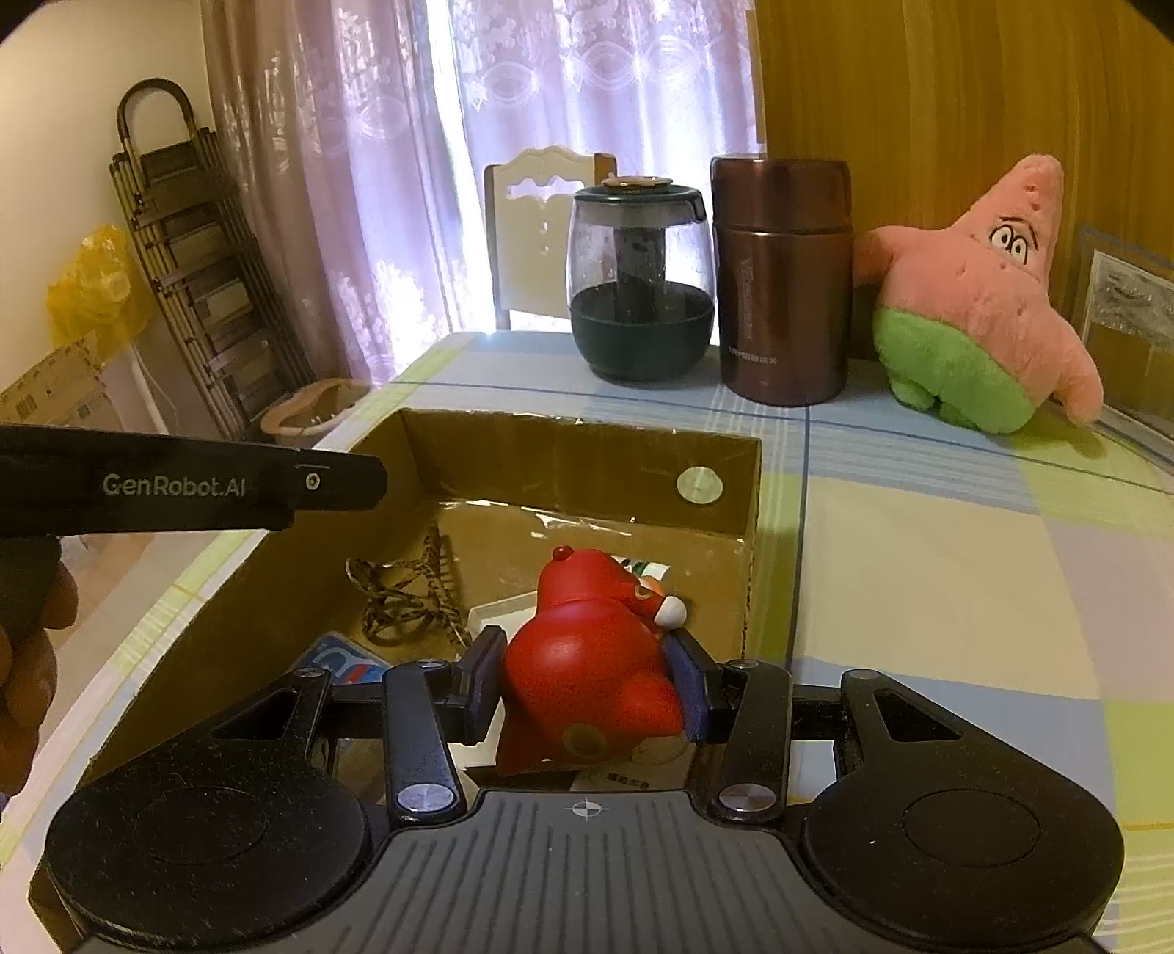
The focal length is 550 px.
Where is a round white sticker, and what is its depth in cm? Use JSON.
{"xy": [699, 485], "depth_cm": 28.8}
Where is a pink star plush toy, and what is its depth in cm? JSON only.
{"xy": [984, 309], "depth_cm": 28.6}
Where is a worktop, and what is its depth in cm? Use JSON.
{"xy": [918, 588], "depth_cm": 24.9}
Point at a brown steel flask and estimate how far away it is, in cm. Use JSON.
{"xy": [782, 279], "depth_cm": 35.8}
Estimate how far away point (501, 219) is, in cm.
115.5
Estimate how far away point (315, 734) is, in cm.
7.1
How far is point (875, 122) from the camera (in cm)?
32.6
